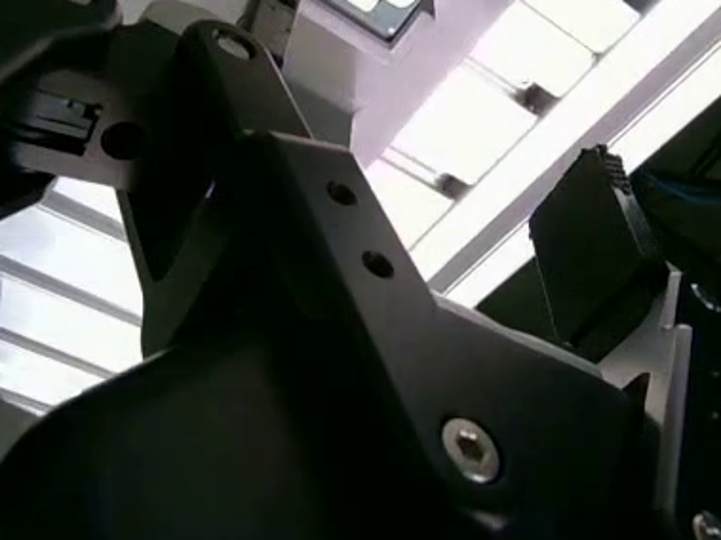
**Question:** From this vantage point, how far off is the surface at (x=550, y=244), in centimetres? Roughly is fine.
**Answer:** 15 centimeters.

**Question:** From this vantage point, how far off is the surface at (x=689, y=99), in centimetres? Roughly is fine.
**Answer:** 21 centimeters.

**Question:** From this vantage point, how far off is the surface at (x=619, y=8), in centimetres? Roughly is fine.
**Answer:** 19 centimeters.

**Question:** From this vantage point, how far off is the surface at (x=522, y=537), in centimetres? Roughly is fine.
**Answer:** 7 centimeters.

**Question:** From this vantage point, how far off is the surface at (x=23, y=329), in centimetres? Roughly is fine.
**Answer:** 30 centimeters.

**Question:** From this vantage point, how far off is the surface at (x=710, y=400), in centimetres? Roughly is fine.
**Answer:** 10 centimeters.

